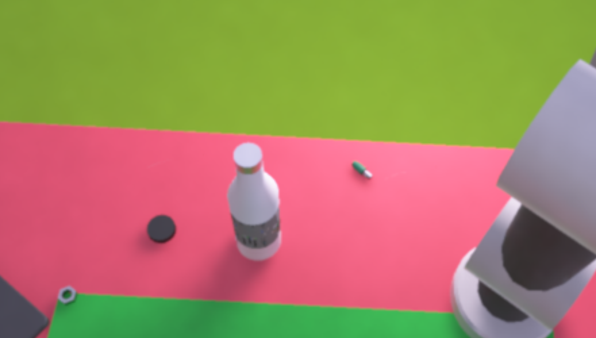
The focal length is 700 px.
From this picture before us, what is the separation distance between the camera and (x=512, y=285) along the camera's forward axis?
2.473 feet

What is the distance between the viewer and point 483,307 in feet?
2.861

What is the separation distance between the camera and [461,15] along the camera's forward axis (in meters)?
2.239

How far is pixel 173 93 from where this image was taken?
209.2 centimetres

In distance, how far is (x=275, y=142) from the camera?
103.4 centimetres

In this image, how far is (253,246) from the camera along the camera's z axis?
0.905 metres

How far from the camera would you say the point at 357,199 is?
988mm
